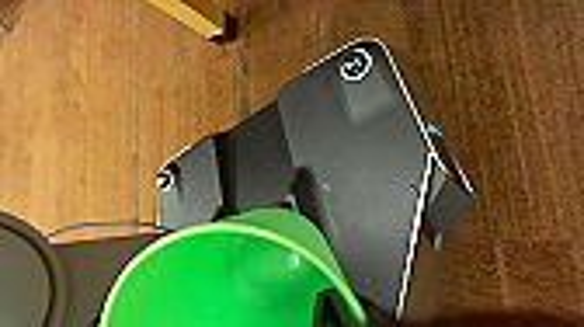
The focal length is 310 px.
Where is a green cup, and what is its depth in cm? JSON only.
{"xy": [241, 269], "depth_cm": 17.8}
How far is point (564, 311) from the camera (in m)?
0.590
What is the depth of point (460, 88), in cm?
69.9
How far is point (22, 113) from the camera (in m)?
2.012
